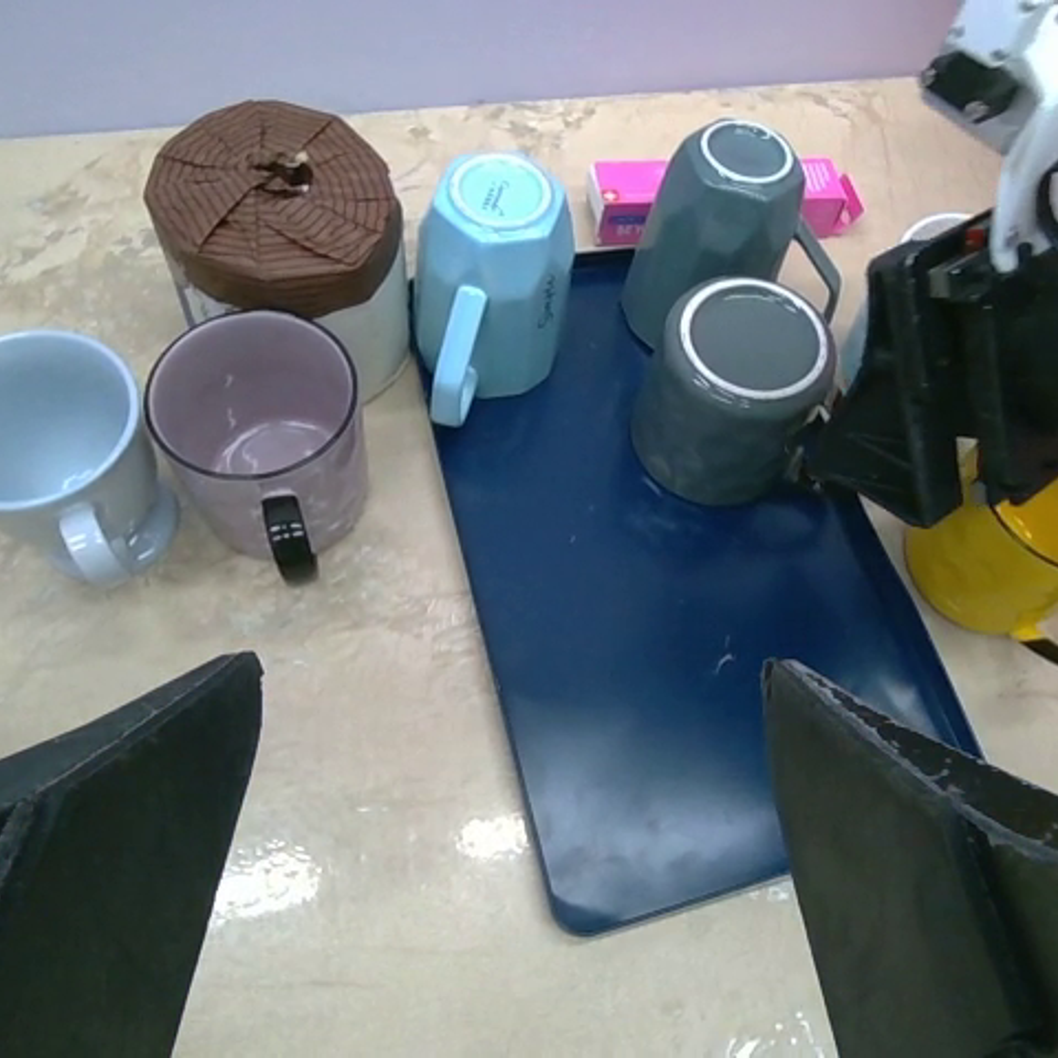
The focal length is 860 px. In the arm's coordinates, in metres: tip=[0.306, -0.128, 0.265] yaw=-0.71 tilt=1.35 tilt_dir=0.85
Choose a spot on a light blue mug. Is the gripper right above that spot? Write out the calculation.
Light blue mug: at (494, 230)
Where the gripper would land: (485, 876)
Offset right in the image ≈ -0.008 m
Offset up in the image ≈ 0.257 m
Image right, in the arm's axes = (cos(yaw), sin(yaw)) = (cos(-0.71), sin(-0.71)) = (0.758, -0.652)
Image up, in the arm's axes = (-sin(yaw), cos(yaw)) = (0.652, 0.758)
Move = offset right × image right + offset up × image up = -0.008 × (0.758, -0.652) + 0.257 × (0.652, 0.758) = (0.162, 0.200) m
Goal = tip + move = (0.306, -0.128) + (0.162, 0.200) = (0.468, 0.072) m
Distance to move = √(0.162² + 0.200²) = 0.257 m
Lined up (within 0.02 m)? 0.257 ≥ 0.02, so no
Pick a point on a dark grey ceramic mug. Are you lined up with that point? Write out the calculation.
Dark grey ceramic mug: at (741, 373)
Where the gripper would land: (485, 876)
Offset right in the image ≈ 0.108 m
Offset up in the image ≈ 0.205 m
Image right, in the arm's axes = (cos(yaw), sin(yaw)) = (cos(-0.71), sin(-0.71)) = (0.758, -0.652)
Image up, in the arm's axes = (-sin(yaw), cos(yaw)) = (0.652, 0.758)
Move = offset right × image right + offset up × image up = 0.108 × (0.758, -0.652) + 0.205 × (0.652, 0.758) = (0.216, 0.085) m
Goal = tip + move = (0.306, -0.128) + (0.216, 0.085) = (0.522, -0.043) m
Distance to move = √(0.216² + 0.085²) = 0.232 m
Lined up (within 0.02 m)? 0.232 ≥ 0.02, so no
